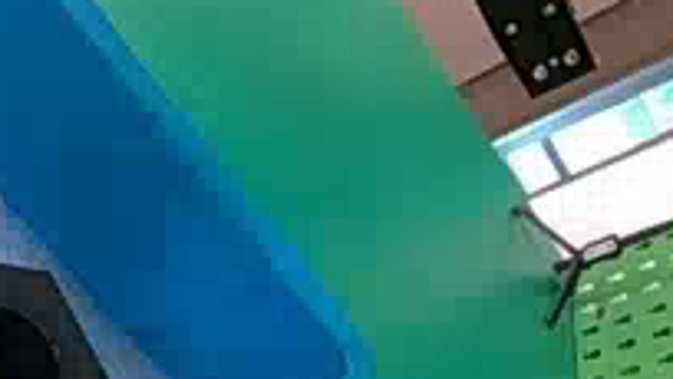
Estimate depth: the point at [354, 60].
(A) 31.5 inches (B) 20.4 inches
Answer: A
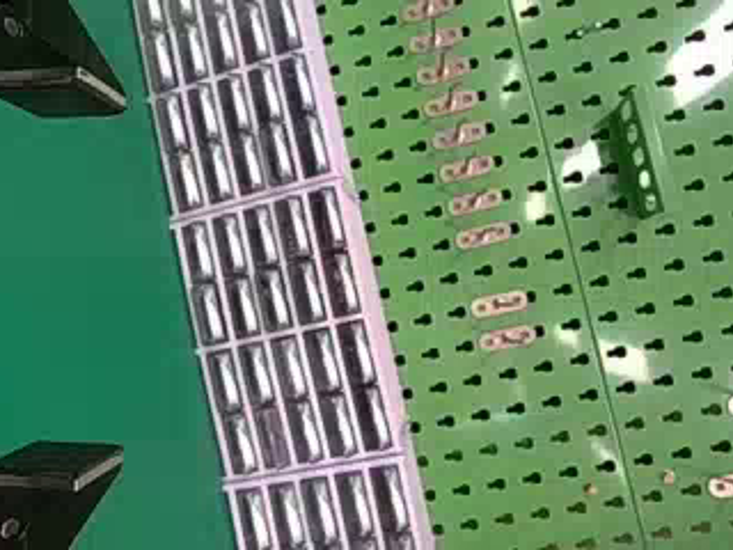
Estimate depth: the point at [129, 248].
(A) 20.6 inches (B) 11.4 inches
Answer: A
